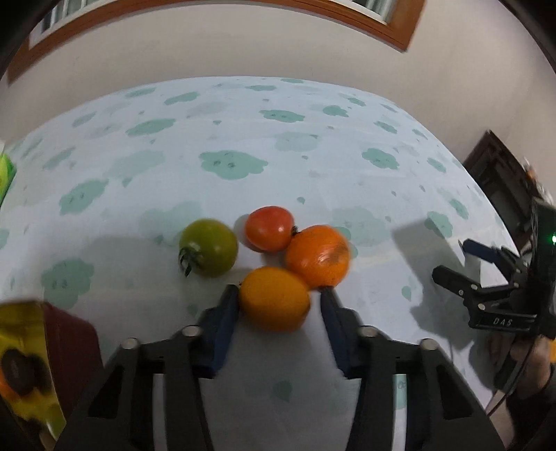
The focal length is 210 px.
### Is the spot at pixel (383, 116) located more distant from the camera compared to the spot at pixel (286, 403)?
yes

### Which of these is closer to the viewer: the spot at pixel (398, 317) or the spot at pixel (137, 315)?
the spot at pixel (137, 315)

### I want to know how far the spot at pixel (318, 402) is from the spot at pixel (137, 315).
12.6 centimeters

